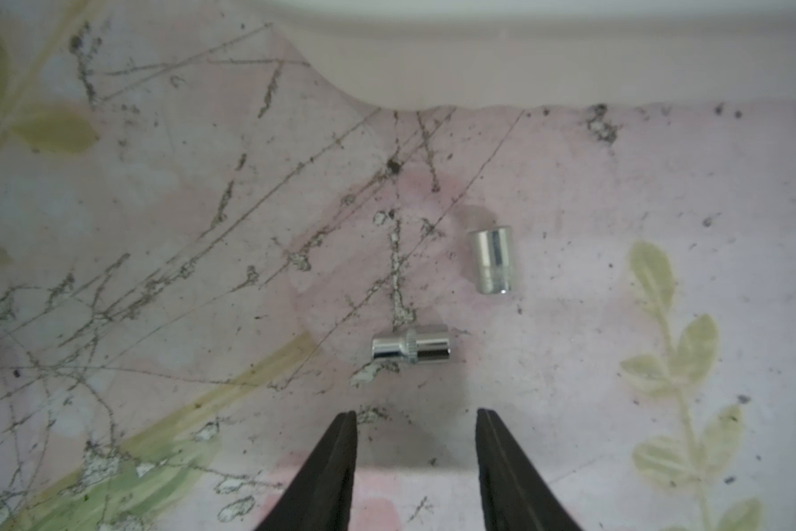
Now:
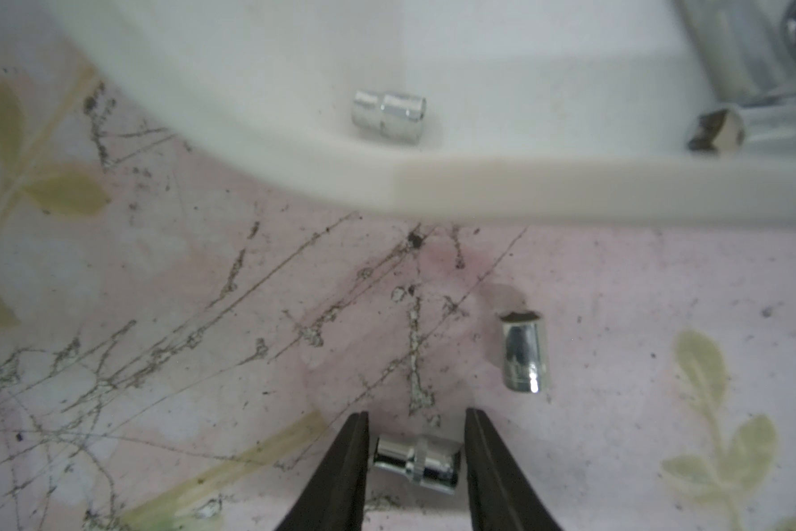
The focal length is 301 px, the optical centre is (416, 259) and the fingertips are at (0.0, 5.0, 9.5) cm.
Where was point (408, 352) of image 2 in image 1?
[390, 272]
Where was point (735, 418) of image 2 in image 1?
[682, 319]
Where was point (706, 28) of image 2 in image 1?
out of view
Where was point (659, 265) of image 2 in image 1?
[613, 182]
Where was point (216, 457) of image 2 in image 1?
[212, 382]
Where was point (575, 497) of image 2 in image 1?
[545, 399]
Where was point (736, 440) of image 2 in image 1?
[684, 339]
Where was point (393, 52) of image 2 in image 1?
out of view
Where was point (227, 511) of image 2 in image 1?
[225, 432]
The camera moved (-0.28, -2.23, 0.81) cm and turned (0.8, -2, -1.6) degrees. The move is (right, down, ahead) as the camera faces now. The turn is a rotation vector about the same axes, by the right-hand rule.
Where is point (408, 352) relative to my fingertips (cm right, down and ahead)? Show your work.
In image 1: (390, 272)
Lens distortion: small
Corrected for the turn = (390, 272) rotated by (-0.8, 2, 1.6) degrees = (400, 276)
Disparity in y = 276 - 352 = -76 px
Pixels from centre = 276 - 259 = 17 px
Depth = (focal length * move down - pixels from centre * move ahead) / disparity = (301 * (-2.23) - 17 * 0.81) / (-76) = (-671.23 - 13.77) / (-76) = -685 / (-76) = 9.0 cm
Right of the camera: about -0.3 cm
Down from the camera: about 2.6 cm
Offset = (right, down, depth) - fingertips = (-0.3, 2.6, 9.0) - (0.0, 5.0, 9.5) = (-0.3, -2.4, -0.5) cm
Between the fingers? no
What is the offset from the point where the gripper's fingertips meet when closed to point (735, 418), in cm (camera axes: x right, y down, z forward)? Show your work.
In image 1: (682, 319)
Lens distortion: small
Corrected for the turn = (682, 319) rotated by (-0.8, 2, 1.6) degrees = (700, 333)
Disparity in y = 333 - 418 = -85 px
Pixels from centre = 333 - 259 = 74 px
Depth = (focal length * move down - pixels from centre * move ahead) / disparity = (301 * (-2.23) - 74 * 0.81) / (-85) = (-671.23 - 59.94) / (-85) = -731.17 / (-85) = 8.6 cm
Right of the camera: about 9.1 cm
Down from the camera: about 4.3 cm
Offset = (right, down, depth) - fingertips = (9.1, 4.3, 8.6) - (0.0, 5.0, 9.5) = (9.1, -0.7, -0.9) cm
Between the fingers? no
